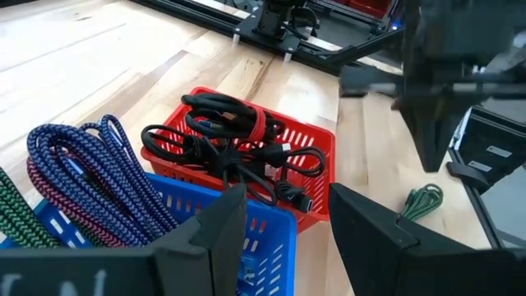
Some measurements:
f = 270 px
> How far must I push the gripper forward so the fingertips line up with the blue basket at 269,247?
66 mm
> How far is the blue basket at 269,247 from the tool's pointing line, up or down, in the wrist camera image?
80 mm down
> how much left or right till im lined up with the red basket at 304,135
31 mm to the right
> What side-to-side motion aligns the claw with the blue basket at 269,247?
7 mm to the left
